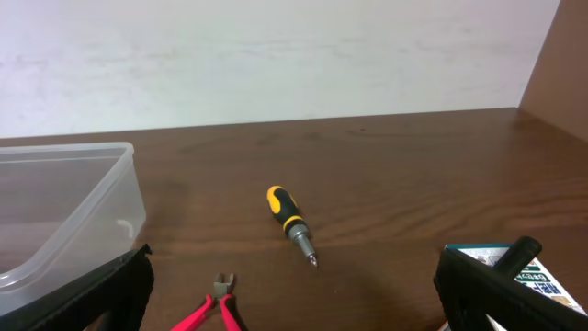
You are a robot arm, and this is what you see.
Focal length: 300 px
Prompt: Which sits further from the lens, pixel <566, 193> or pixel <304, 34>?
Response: When pixel <304, 34> and pixel <566, 193> are compared by camera distance, the farther is pixel <304, 34>.

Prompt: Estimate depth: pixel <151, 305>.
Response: In camera coordinates, pixel <151, 305> has a depth of 0.267 metres.

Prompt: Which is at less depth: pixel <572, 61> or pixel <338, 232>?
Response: For pixel <572, 61> versus pixel <338, 232>, closer to the camera is pixel <338, 232>.

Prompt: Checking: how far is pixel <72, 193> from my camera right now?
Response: The photo places pixel <72, 193> at a depth of 0.349 metres.

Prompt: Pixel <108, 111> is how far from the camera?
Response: The depth of pixel <108, 111> is 0.573 metres.

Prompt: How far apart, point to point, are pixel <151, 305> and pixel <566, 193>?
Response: distance from pixel <151, 305> to pixel <566, 193> is roughly 0.504 metres

